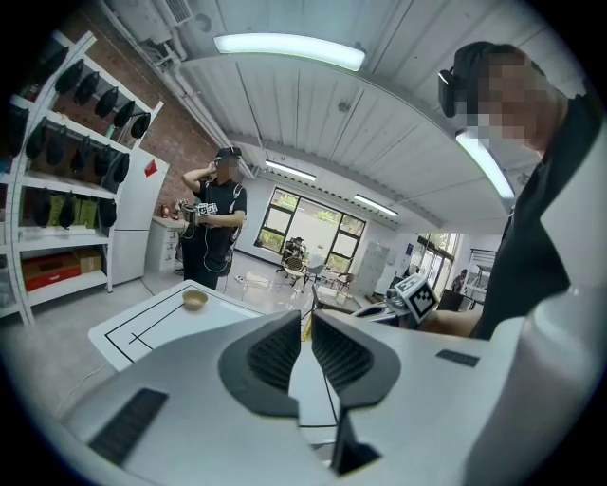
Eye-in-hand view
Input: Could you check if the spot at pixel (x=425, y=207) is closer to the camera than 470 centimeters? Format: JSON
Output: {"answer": true}
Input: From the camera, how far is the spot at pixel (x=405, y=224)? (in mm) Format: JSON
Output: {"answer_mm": 3876}
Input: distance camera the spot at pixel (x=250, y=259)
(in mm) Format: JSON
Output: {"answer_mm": 4174}
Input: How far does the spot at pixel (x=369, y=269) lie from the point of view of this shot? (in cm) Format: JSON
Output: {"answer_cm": 421.6}
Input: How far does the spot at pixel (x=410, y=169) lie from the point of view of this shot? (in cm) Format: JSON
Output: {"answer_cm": 190.6}
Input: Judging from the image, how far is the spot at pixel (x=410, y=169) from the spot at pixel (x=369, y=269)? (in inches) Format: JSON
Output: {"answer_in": 122.5}
